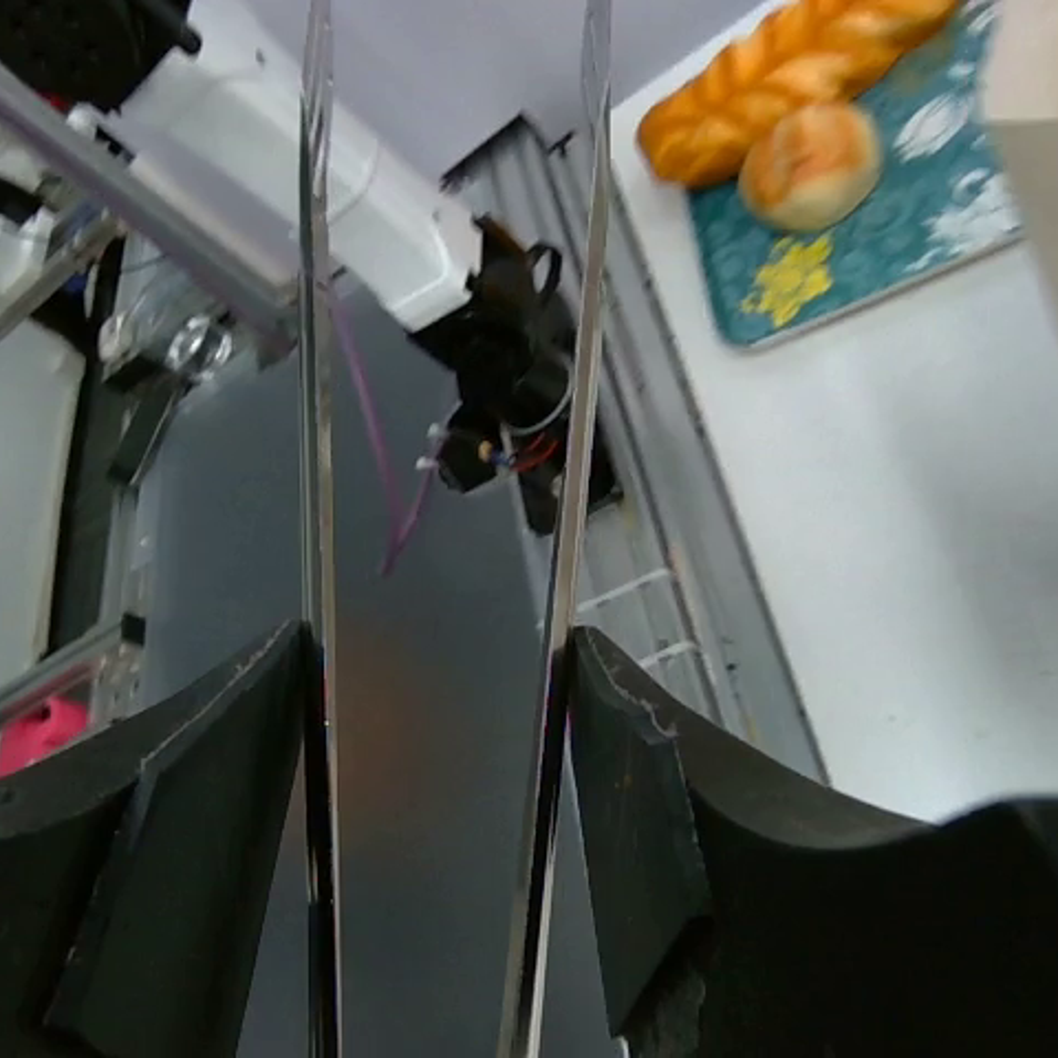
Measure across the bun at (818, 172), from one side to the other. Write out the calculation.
Physical size: about 6.9 cm
Opposite edges: (775, 129), (854, 208)
Size in pixels = sqrt((854 - 775)^2 + (208 - 129)^2) = 112 px
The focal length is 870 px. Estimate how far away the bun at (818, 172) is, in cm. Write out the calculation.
Distance from the camera = focal length * physical size / size in pixels = 870 * 6.9 / 112 = 53.6 cm
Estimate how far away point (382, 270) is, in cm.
48.0
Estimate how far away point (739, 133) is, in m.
0.566
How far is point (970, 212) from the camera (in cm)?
48.2
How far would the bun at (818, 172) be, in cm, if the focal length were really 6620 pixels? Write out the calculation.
Distance from the camera = focal length * physical size / size in pixels = 6620 * 6.9 / 112 = 407.8 cm
